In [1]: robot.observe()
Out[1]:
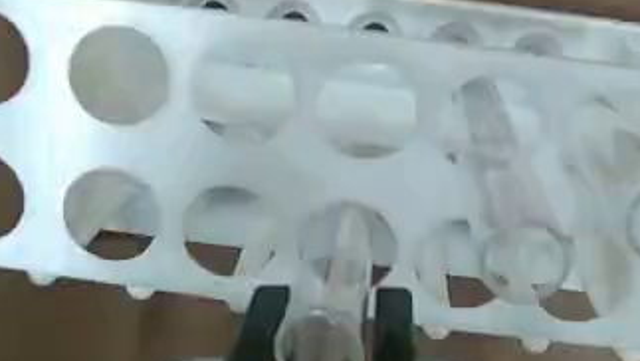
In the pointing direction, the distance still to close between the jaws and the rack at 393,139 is 26 millimetres.
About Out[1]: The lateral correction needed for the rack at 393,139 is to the right.
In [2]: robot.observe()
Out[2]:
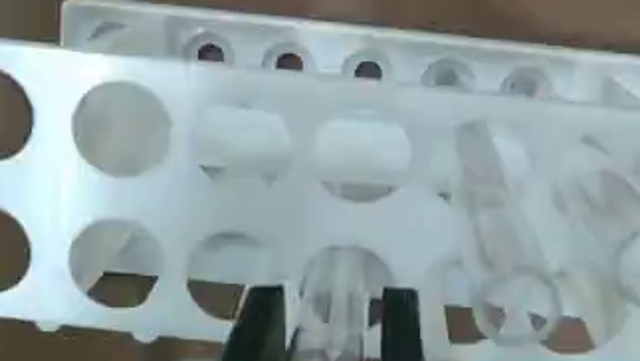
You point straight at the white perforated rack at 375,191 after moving 8 millimetres right and 22 millimetres up.
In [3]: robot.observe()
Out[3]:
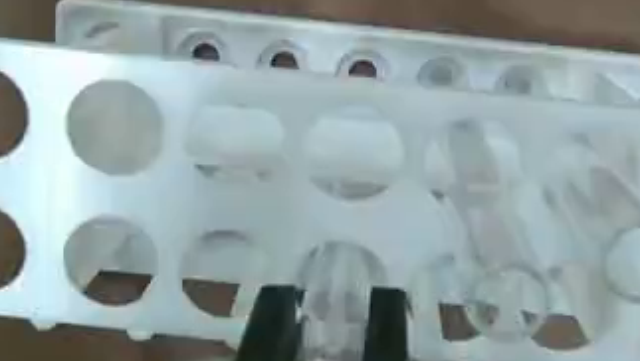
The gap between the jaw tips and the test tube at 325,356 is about 25 millimetres.
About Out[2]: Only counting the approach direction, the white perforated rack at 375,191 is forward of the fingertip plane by 26 millimetres.
